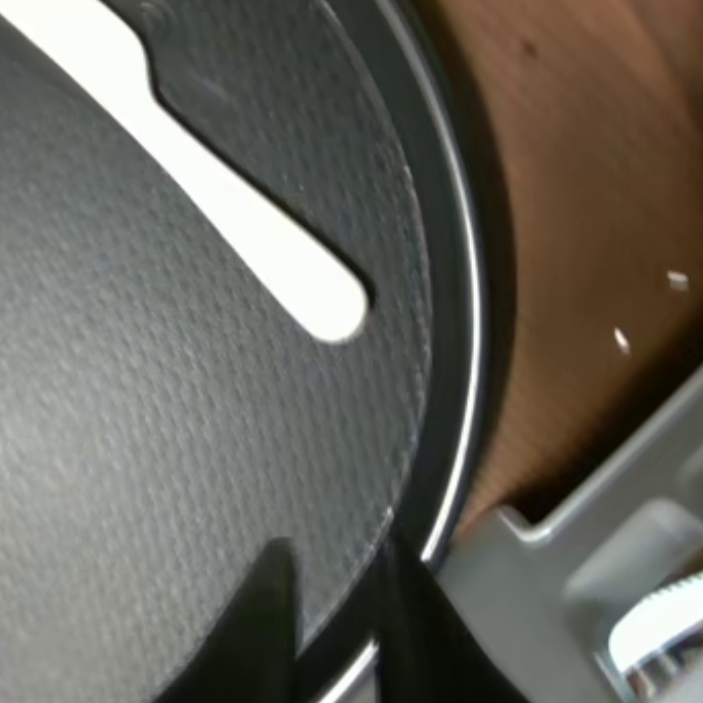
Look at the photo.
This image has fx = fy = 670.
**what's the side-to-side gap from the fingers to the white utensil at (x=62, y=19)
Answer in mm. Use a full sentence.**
For the fingers to line up with the white utensil at (x=62, y=19), the hand should shift 83 millimetres to the left.

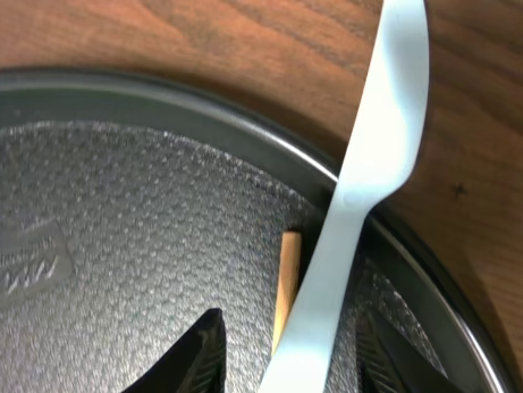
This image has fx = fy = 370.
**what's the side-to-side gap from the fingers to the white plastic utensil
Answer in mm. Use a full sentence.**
For the fingers to line up with the white plastic utensil, the hand should shift 31 millimetres to the right.

